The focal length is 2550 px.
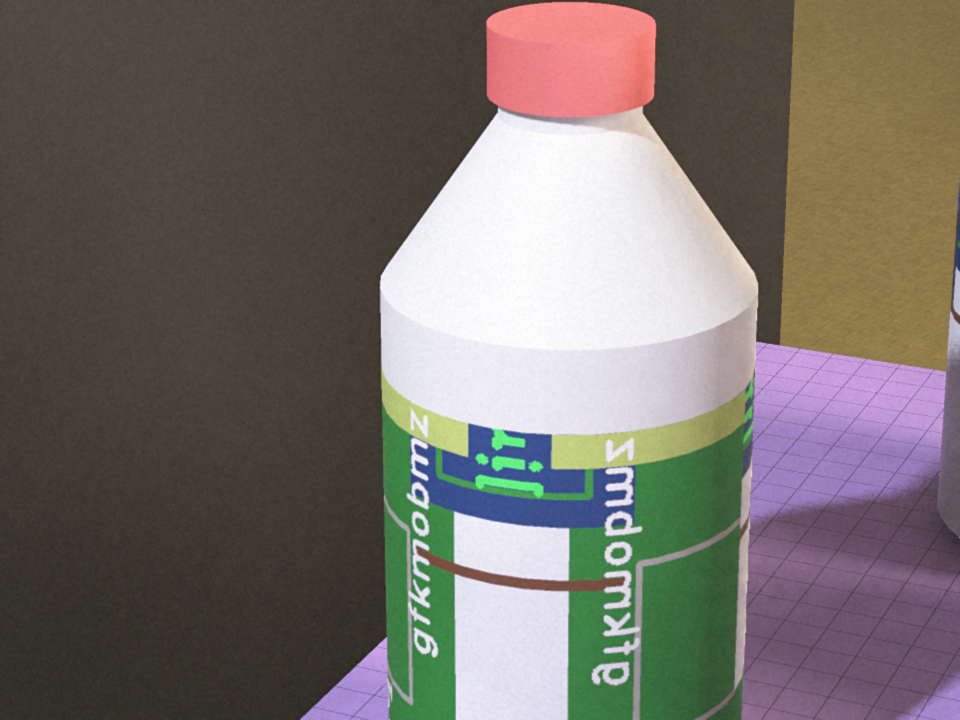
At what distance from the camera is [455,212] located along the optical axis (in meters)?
0.455

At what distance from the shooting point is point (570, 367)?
440mm

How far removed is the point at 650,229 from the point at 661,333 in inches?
0.75

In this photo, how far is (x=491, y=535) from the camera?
17.91 inches

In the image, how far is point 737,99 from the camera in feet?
3.661

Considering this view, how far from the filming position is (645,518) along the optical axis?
45.3cm

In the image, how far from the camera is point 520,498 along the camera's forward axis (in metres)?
0.450

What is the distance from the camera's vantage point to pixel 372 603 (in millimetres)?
1001

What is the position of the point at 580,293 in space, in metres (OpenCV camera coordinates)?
(0.017, -0.012, 0.441)

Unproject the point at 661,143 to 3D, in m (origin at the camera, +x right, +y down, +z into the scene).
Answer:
(0.033, -0.039, 0.460)

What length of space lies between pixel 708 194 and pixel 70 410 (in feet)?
1.206

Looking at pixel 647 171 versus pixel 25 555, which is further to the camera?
pixel 25 555

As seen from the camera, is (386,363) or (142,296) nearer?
(386,363)

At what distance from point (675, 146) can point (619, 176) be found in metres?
0.646

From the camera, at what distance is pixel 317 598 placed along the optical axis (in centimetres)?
97.3

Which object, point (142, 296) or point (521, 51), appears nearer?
point (521, 51)

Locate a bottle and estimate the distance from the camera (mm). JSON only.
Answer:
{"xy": [567, 405], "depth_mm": 442}

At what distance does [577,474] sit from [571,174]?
0.053 meters
